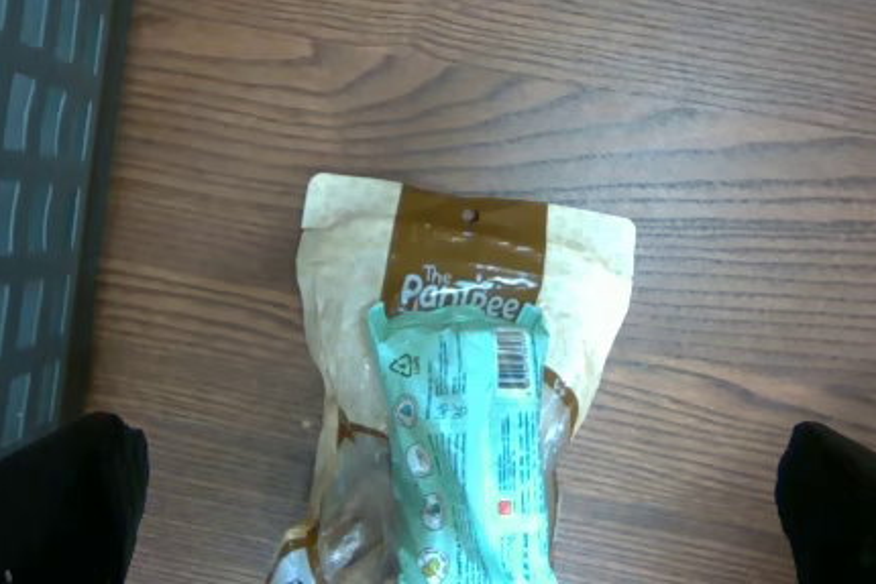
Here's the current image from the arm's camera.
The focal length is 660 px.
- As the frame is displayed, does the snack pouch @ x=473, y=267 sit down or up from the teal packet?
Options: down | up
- up
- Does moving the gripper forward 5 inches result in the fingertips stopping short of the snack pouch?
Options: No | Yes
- Yes
